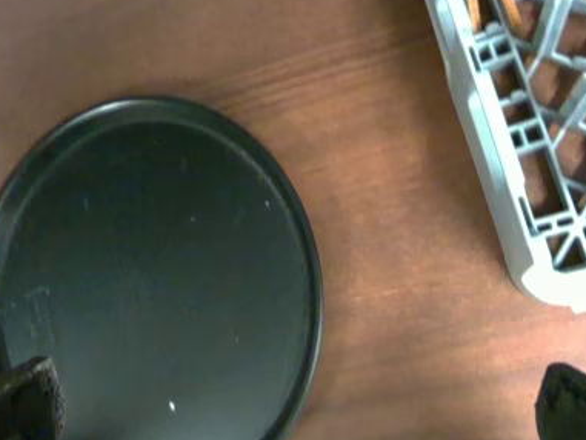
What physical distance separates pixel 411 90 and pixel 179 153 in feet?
0.688

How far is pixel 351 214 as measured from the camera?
397 millimetres

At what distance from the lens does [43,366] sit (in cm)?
9.2

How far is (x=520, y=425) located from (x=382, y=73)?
27.8 cm

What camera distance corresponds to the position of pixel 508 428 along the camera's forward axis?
13.63 inches

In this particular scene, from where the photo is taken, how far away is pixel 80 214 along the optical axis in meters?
0.481

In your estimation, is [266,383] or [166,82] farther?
[166,82]

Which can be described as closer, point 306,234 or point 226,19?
point 306,234

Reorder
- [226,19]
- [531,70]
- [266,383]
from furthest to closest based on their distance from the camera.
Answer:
[226,19] → [266,383] → [531,70]

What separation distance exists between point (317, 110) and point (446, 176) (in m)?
0.119

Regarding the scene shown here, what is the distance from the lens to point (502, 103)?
35.0 centimetres

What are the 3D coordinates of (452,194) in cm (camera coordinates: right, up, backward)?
(11.9, 1.9, -37.1)

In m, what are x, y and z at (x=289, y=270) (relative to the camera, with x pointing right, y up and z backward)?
(-0.002, -0.040, -0.406)

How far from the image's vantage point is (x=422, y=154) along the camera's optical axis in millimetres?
382

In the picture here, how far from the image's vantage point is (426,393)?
0.366 metres

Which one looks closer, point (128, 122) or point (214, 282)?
point (214, 282)

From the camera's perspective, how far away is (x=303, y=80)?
0.420 meters

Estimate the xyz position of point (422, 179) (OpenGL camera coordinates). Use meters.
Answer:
(0.099, 0.031, -0.380)

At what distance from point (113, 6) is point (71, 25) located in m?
0.053

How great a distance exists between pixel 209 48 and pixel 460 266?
0.952ft

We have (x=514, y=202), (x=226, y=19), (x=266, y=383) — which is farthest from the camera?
(x=226, y=19)

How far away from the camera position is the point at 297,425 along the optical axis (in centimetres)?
39.6

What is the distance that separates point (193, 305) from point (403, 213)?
0.195 meters
